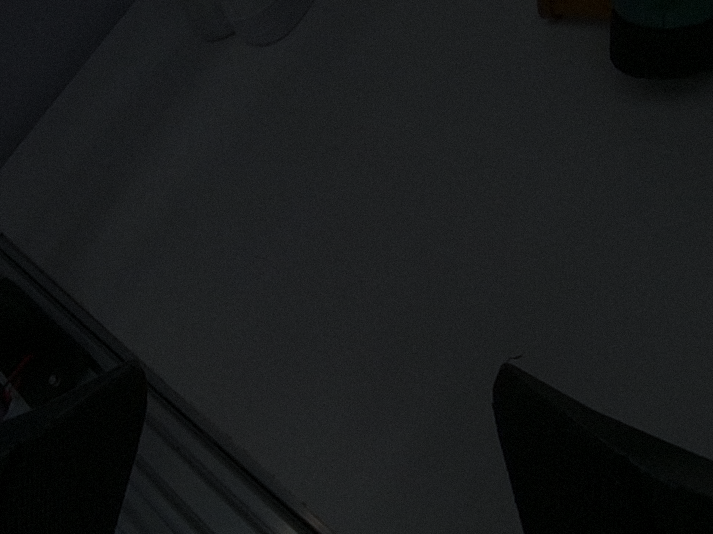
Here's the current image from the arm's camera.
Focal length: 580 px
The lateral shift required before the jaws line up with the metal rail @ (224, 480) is 0.073 m to the left.
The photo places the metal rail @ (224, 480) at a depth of 0.417 m.
